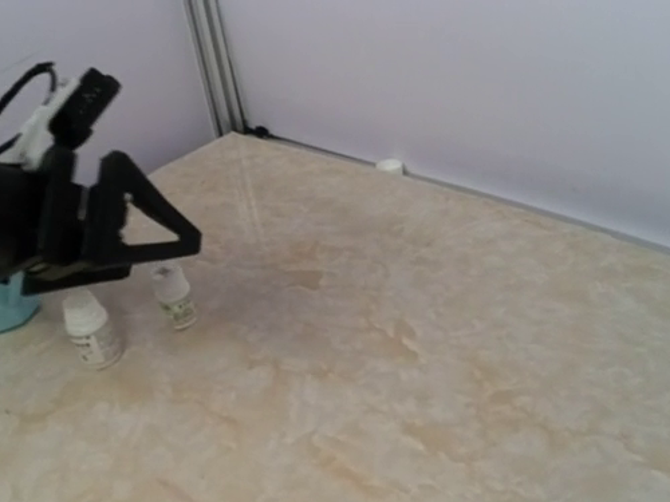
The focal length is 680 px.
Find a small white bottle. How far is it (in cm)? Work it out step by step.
Location: (91, 331)
Edges: (72, 338), (109, 319)
Size in the image = √((109 − 72)² + (338 − 319)²) = 42 px
Actual size ≈ 3.2 cm
Distance = focal length × actual size / size in the image = 680 × 3.2 / 42 = 51.8 cm
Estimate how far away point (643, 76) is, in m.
0.493
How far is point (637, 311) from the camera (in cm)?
46.9
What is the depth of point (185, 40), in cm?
85.2
